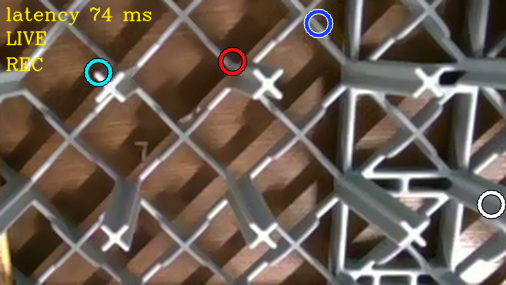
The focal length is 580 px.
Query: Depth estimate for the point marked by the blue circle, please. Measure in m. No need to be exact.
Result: ~0.28 m.
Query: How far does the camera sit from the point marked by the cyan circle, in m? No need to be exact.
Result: ~0.28 m.
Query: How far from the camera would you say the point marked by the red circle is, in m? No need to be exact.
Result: ~0.29 m.
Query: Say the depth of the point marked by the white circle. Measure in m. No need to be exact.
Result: ~0.26 m.
